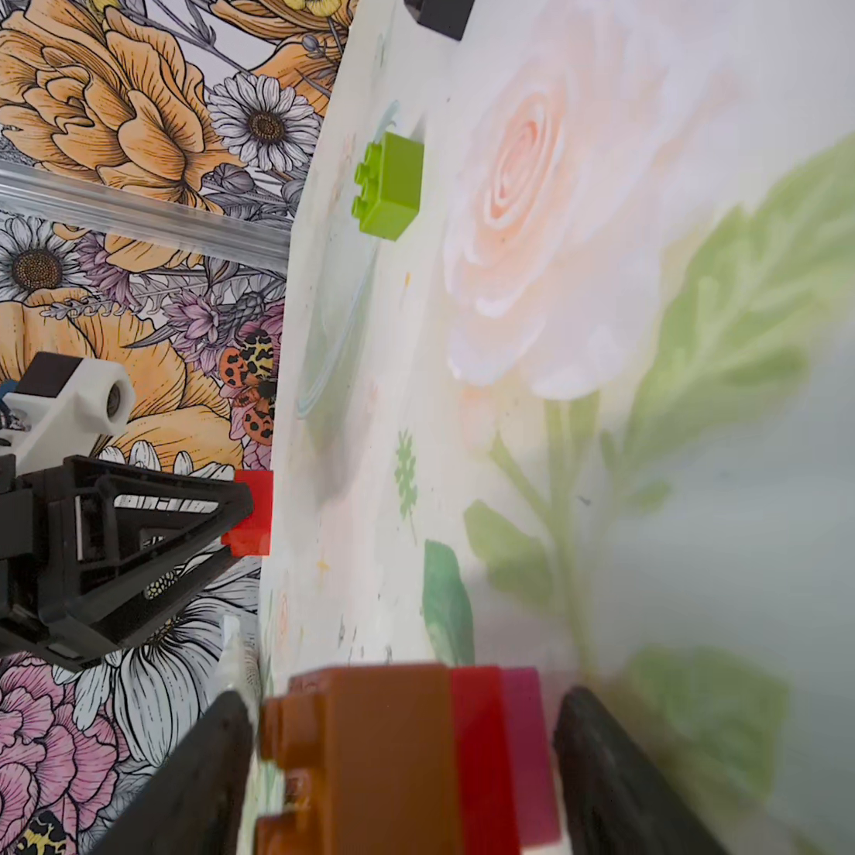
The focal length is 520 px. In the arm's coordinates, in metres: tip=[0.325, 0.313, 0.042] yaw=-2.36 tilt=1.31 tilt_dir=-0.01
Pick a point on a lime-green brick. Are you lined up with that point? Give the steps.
Lime-green brick: pixel (387, 175)
Going straight down, the gripper lands at: (508, 700)
Gap right in the image ≈ -0.086 m
Gap up in the image ≈ 0.181 m
Image right, in the arm's axes = (cos(yaw), sin(yaw)) = (cos(-2.36), sin(-2.36)) = (-0.710, -0.704)
Image up, in the arm's axes = (-sin(yaw), cos(yaw)) = (0.704, -0.710)
Move = gap right × image right + gap up × image up = -0.086 × (-0.710, -0.704) + 0.181 × (0.704, -0.710) = (0.188, -0.068) m
New position = tip + move = (0.325, 0.313) + (0.188, -0.068) = (0.513, 0.245) m
Length of the move = √(0.188² + (-0.068)²) = 0.200 m
Lined up (within 0.02 m)? 0.200 ≥ 0.02, so no
